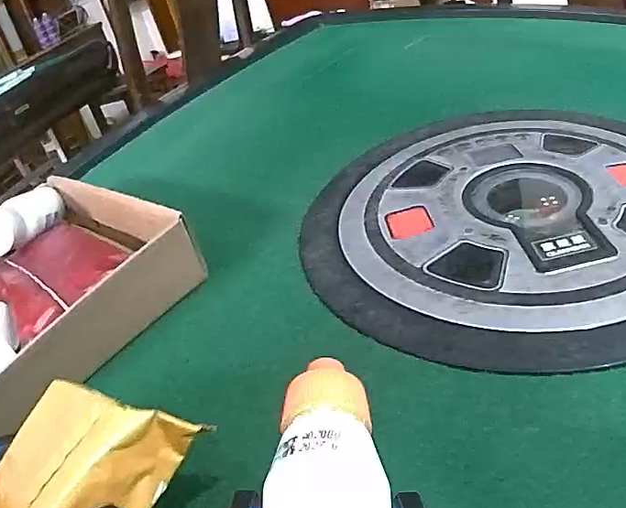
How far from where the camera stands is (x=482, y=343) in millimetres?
200

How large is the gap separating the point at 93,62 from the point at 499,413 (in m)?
1.965

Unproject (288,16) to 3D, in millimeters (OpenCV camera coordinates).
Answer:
(-120, -1177, 2590)

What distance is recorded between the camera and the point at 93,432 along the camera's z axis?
5.38 inches

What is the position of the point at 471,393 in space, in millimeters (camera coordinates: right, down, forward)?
(55, 47, 184)

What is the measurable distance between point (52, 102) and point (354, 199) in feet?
5.640

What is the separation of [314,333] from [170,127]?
370 millimetres

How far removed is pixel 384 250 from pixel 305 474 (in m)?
0.170

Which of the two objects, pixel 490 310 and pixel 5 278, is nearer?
pixel 490 310

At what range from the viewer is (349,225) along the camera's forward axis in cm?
29.0

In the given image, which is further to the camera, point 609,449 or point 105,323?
point 105,323

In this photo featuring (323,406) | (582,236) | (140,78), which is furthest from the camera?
(140,78)

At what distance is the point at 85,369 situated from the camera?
24.3 cm

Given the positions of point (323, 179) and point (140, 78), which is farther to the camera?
point (140, 78)

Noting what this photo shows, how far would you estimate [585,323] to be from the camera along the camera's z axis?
19.3 centimetres

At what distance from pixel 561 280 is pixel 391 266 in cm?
7.6

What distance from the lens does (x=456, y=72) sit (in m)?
0.451

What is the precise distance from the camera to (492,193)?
28.1 cm

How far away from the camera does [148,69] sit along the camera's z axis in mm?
2570

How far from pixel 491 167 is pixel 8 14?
141.59 inches

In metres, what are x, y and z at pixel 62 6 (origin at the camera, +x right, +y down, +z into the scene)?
(-1.545, -1.633, 3.081)

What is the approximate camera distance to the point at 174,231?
261 mm

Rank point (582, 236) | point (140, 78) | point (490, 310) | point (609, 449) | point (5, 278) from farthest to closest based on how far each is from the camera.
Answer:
point (140, 78), point (5, 278), point (582, 236), point (490, 310), point (609, 449)
